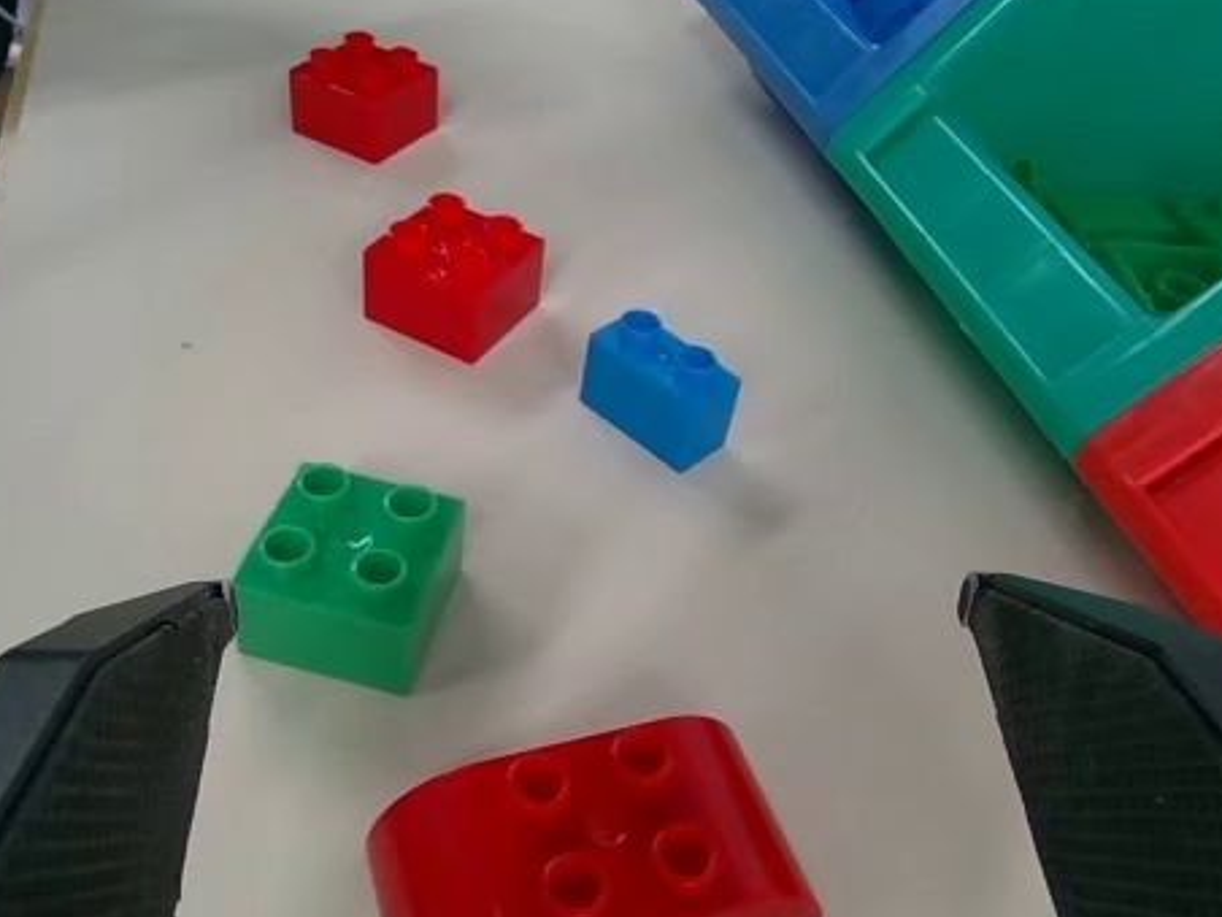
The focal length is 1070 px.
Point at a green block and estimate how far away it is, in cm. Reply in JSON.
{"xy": [350, 569], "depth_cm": 17.4}
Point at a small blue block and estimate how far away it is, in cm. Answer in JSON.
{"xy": [658, 385], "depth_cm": 22.3}
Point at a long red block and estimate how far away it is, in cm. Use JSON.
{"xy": [585, 866], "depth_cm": 14.2}
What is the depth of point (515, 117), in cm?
33.0
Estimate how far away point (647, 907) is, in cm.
14.0
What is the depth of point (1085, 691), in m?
0.082
